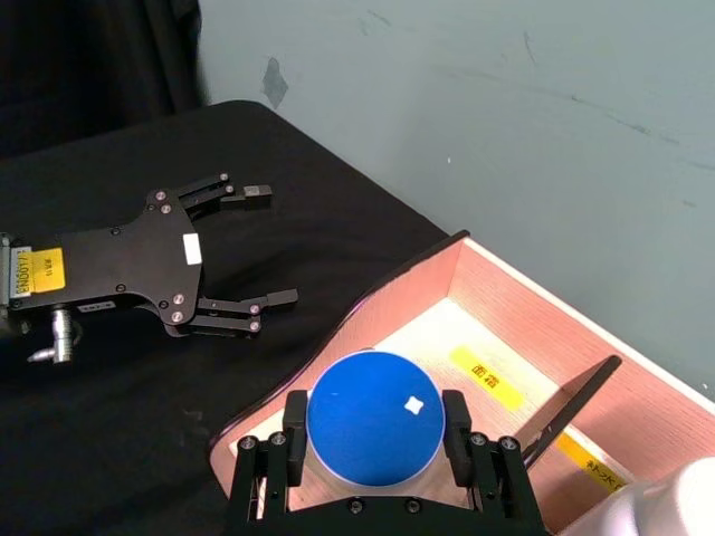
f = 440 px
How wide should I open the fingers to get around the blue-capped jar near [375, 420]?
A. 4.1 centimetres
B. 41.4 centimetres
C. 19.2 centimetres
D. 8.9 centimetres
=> A
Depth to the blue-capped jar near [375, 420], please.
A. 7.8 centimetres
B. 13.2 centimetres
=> B
